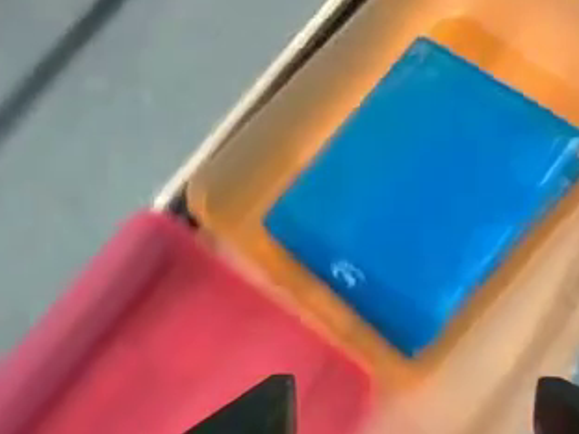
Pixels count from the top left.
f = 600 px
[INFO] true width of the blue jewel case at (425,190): 6.9 in
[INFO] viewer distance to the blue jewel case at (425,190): 15.1 in
